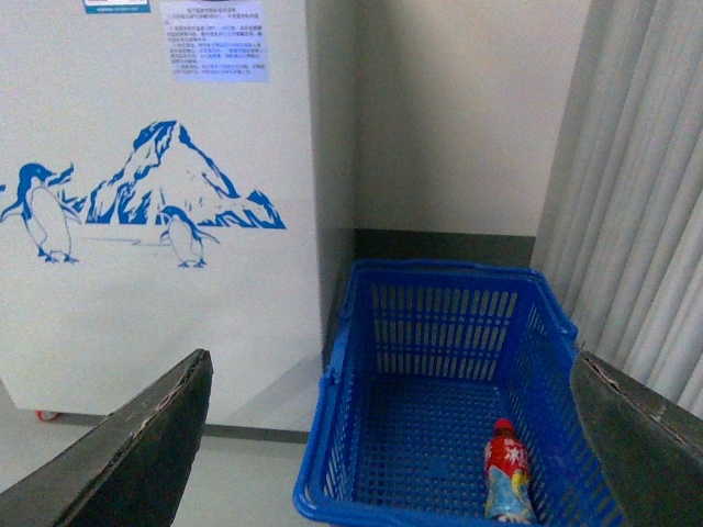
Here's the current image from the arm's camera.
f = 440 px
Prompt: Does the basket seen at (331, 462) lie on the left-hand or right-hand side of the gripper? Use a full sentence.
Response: To line up with the basket seen at (331, 462), the gripper must shift left.

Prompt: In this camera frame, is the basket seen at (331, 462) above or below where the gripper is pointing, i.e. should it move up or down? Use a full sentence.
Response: Aiming the end effector at the basket seen at (331, 462) requires, in the camera image, a move down.

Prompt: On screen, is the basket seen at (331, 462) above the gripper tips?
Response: No.

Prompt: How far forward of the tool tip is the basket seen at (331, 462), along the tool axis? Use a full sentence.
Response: Depth-wise, along the approach, the basket seen at (331, 462) lies in front of the fingers by 245 millimetres.

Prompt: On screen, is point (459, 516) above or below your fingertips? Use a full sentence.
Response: In the shot, point (459, 516) is below the fingertips.

